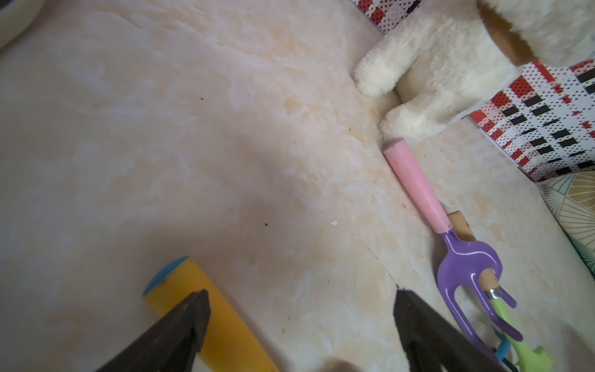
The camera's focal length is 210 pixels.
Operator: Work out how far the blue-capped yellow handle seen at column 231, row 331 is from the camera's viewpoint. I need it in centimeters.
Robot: 11.1 cm.
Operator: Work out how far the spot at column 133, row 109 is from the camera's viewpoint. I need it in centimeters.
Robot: 13.6 cm.
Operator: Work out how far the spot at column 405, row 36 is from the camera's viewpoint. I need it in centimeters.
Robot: 21.8 cm.
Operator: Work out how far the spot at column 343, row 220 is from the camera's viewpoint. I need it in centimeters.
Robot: 18.8 cm.
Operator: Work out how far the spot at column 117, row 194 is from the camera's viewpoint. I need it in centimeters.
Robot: 11.9 cm.
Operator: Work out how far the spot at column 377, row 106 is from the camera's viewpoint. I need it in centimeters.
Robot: 26.7 cm.
